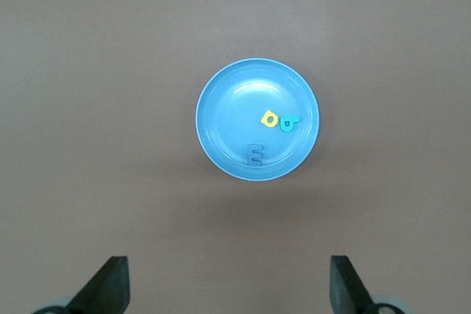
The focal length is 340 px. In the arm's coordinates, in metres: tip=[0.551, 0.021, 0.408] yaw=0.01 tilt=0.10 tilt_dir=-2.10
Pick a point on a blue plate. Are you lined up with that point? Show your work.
Blue plate: at (258, 117)
Going straight down, the gripper lands at: (259, 128)
Error right in the image ≈ 0.000 m
Error up in the image ≈ 0.018 m
Image right, in the arm's axes = (cos(yaw), sin(yaw)) = (cos(0.01), sin(0.01)) = (1.000, 0.010)
Image up, in the arm's axes = (-sin(yaw), cos(yaw)) = (-0.010, 1.000)
Move = error right × image right + error up × image up = 0.000 × (1.000, 0.010) + 0.018 × (-0.010, 1.000) = (0.000, 0.018) m
Target = tip + move = (0.551, 0.021) + (0.000, 0.018) = (0.551, 0.039) m
Length of the move = √(0.000² + 0.018²) = 0.018 m
Lined up (within 0.02 m)? 0.018 < 0.02, so yes
